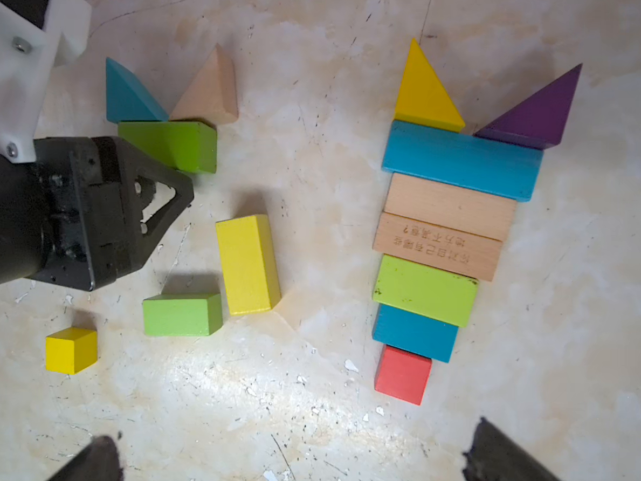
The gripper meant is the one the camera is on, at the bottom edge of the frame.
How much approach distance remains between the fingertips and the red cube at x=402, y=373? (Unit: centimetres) Roughly 11.7 centimetres.
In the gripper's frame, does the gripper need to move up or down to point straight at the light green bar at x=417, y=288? In the gripper frame, the vertical direction toward the light green bar at x=417, y=288 is down.
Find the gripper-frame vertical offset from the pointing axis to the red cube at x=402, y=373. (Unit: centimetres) For the arm to point straight at the red cube at x=402, y=373, its up/down shift in the tool frame is 8.8 centimetres down.
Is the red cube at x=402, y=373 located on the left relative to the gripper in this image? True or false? False.
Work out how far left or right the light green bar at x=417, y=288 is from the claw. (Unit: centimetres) Should be 7.7 centimetres right.
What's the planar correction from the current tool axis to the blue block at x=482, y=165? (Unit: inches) The in-plane displacement from the gripper axis to the blue block at x=482, y=165 amounts to 4.4 inches right and 1.2 inches up.
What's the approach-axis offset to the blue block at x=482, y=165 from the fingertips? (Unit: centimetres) 15.8 centimetres from the fingertips.
